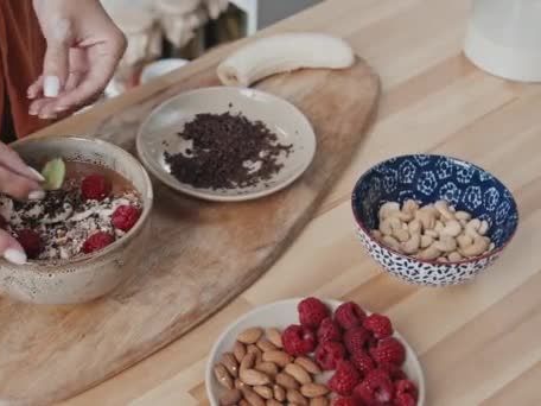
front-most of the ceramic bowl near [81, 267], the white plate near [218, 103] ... The ceramic bowl.
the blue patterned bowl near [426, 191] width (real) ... 13.2 cm.
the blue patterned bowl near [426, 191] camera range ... 106.8 cm.
